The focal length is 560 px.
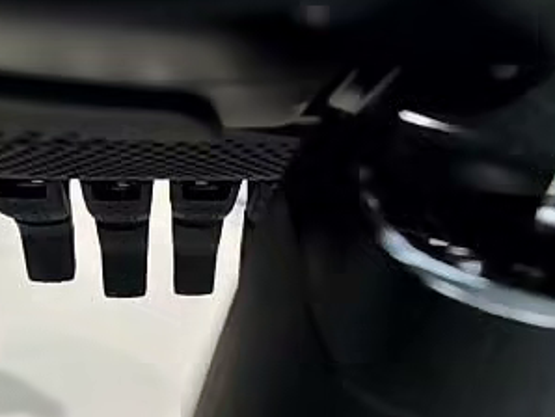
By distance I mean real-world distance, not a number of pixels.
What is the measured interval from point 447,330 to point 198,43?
0.145 feet

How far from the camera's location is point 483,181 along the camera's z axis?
2.60 inches

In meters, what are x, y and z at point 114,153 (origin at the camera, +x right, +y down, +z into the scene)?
(-0.024, -0.008, 0.080)

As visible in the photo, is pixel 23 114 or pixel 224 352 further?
pixel 224 352

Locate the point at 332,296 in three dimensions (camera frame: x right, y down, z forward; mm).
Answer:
(7, 12, 75)

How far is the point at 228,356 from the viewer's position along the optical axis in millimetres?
91

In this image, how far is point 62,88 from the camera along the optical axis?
0.200ft

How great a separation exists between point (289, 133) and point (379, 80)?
0.65 inches

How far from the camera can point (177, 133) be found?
0.07 meters

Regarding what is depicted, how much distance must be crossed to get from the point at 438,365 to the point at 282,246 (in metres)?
0.03

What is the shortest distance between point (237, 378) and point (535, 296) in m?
0.04

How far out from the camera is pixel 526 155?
0.212ft

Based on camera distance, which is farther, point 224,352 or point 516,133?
point 224,352

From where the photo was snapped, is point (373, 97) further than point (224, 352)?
No

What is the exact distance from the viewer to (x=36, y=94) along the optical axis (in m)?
0.06

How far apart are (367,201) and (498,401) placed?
30mm

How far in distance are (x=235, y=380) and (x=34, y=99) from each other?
52mm

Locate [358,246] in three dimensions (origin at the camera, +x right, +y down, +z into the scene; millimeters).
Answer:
(10, 5, 71)

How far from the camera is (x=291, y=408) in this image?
0.266ft

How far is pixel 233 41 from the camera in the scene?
0.207 ft

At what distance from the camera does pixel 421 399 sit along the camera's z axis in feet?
0.24
